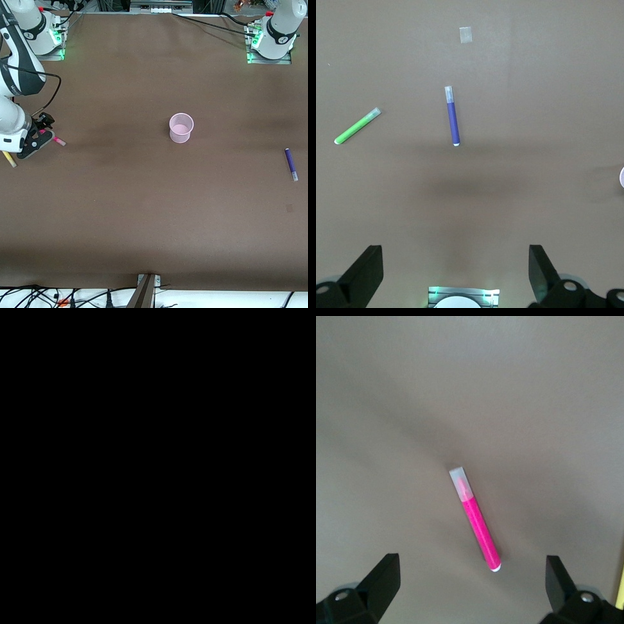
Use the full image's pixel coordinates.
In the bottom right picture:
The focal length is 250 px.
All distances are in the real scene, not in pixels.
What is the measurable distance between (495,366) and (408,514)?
188 millimetres

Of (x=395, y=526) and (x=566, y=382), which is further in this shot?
(x=395, y=526)

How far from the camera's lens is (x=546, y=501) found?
0.857 ft

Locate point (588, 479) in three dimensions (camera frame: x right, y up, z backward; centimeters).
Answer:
(12.3, -1.0, -24.6)

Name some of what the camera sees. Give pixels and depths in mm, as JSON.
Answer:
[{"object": "magenta pen", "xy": [475, 519], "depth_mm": 267}]

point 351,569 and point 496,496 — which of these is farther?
point 351,569

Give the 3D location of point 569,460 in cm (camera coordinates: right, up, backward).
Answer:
(10.1, 1.0, -24.4)

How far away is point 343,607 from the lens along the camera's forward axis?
0.103 meters

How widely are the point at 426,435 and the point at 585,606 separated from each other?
0.696ft

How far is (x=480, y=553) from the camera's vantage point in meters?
0.295

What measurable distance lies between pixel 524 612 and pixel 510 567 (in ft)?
0.230

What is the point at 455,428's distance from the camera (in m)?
0.256

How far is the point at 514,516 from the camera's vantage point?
273 millimetres

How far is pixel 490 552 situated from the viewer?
27.6 cm

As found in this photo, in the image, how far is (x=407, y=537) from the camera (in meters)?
0.306

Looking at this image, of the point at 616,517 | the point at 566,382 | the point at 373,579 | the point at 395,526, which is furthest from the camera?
the point at 395,526

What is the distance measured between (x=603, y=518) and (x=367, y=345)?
298 millimetres

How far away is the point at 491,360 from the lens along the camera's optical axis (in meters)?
0.230
